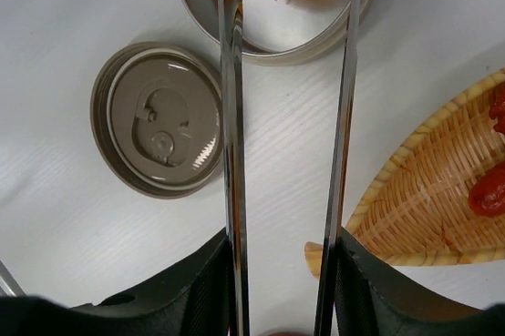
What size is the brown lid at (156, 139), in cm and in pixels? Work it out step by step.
True span ~ 11.6 cm
Edges: (153, 42), (159, 197)
Span in the image = sqrt((159 - 153)**2 + (197 - 42)**2) = 155 px
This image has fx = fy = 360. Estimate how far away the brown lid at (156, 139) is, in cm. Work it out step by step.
Distance = focal length * true span / span in the image = 360 * 11.6 / 155 = 26.9 cm
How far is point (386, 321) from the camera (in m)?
0.06
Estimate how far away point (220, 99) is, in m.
0.26
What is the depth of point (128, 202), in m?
0.31
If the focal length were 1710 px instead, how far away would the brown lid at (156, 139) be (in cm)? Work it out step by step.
Distance = focal length * true span / span in the image = 1710 * 11.6 / 155 = 128.0 cm
